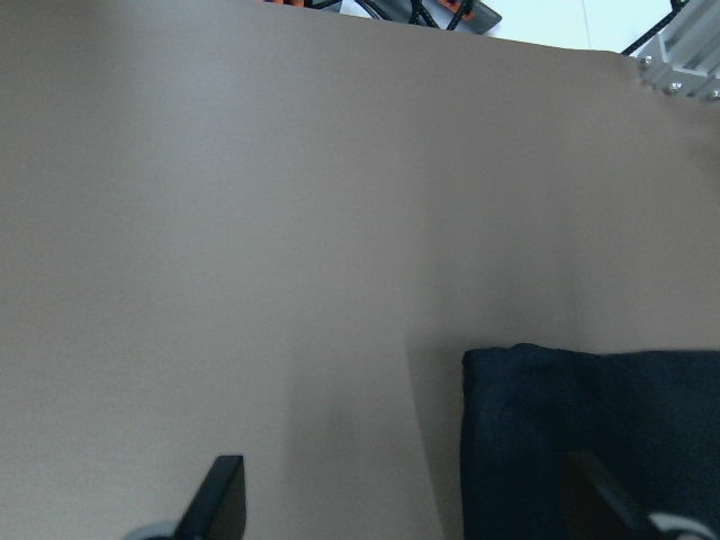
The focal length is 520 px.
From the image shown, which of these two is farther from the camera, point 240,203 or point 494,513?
point 240,203

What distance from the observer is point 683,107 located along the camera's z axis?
13.92 inches

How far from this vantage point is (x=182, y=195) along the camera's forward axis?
0.897 ft

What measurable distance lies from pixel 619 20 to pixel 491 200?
12.02 inches

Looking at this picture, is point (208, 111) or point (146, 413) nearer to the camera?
point (146, 413)

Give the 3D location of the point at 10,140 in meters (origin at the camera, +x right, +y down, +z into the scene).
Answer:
(-0.180, -0.068, 0.268)

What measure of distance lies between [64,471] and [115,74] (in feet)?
0.677

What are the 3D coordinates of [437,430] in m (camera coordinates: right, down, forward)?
(0.036, 0.075, 0.249)

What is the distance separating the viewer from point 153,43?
0.984 ft

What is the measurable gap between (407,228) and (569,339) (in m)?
0.105

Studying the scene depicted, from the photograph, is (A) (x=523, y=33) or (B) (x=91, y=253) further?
(A) (x=523, y=33)

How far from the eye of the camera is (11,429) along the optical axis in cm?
22.1

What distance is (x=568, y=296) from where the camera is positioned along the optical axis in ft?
0.951

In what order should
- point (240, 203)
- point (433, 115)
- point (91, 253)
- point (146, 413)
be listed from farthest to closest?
point (433, 115) > point (240, 203) > point (91, 253) > point (146, 413)

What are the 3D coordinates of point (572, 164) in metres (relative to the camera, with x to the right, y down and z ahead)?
(0.130, -0.067, 0.322)

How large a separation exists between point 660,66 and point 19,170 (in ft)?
1.258

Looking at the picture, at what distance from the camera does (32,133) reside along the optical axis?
10.69 inches

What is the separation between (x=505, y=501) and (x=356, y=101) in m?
0.229

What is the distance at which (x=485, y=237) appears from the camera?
0.295 meters

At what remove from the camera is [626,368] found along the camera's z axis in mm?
276

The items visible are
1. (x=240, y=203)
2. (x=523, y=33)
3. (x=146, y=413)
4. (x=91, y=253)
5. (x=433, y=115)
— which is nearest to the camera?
(x=146, y=413)

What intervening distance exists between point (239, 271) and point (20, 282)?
0.328 ft

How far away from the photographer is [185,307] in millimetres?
252
